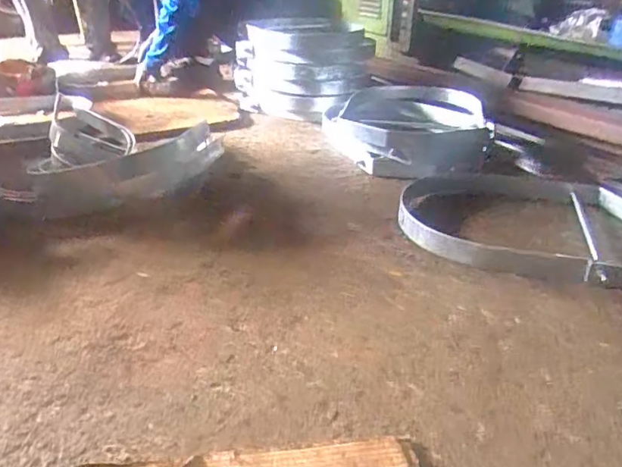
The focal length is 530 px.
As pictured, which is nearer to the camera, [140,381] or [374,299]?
[140,381]

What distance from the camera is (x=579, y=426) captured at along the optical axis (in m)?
0.70

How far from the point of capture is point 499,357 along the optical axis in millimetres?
828

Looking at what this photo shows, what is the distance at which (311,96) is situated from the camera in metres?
1.85

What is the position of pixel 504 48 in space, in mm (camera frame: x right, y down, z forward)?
(719, -686, 2001)

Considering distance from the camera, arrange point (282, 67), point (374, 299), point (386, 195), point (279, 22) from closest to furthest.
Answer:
point (374, 299)
point (386, 195)
point (282, 67)
point (279, 22)

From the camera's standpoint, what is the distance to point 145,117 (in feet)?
6.51

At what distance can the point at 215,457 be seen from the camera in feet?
2.02

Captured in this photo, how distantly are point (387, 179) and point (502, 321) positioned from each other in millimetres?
631

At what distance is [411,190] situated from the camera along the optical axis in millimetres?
1373

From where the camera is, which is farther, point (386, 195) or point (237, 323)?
point (386, 195)

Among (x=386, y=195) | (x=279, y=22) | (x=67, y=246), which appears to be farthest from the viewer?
(x=279, y=22)

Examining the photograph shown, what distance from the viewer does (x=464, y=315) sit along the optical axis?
0.91 meters

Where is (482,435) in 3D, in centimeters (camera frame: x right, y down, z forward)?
(21.5, 25.3, 67.4)

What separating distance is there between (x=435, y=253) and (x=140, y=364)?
607 millimetres

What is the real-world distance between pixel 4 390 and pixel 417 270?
28.12 inches

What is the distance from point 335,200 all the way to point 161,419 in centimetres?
82.2

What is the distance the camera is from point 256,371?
0.77m

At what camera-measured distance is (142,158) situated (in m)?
1.19

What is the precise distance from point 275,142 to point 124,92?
3.116 feet

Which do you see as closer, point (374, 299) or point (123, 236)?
point (374, 299)

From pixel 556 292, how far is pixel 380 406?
0.45 meters

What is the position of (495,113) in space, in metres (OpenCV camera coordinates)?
(0.635, -0.415, 1.860)
